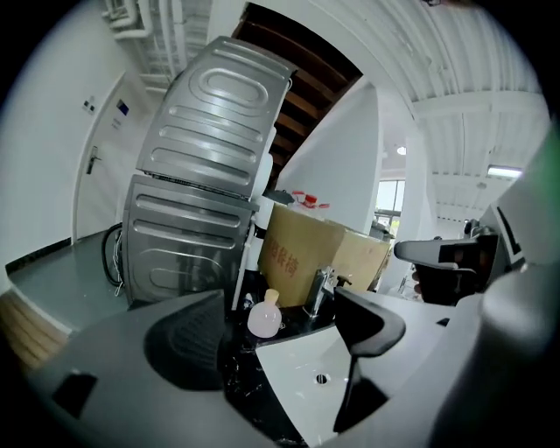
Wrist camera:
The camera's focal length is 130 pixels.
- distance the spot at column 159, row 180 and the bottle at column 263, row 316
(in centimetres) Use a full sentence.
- The bottle at column 263, row 316 lies at a distance from the spot at column 159, row 180 of about 53.5 centimetres.
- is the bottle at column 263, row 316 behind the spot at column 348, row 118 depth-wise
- Nope
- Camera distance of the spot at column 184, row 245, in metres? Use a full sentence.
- The estimated depth of the spot at column 184, row 245 from the camera is 0.432 metres.
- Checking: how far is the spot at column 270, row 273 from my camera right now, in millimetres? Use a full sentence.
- Along the camera's viewing axis, the spot at column 270, row 273 is 717 millimetres out.
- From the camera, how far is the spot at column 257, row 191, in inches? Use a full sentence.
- The distance between the lens and the spot at column 257, row 191 is 22.7 inches.
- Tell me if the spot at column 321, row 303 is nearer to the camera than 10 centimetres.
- Nope
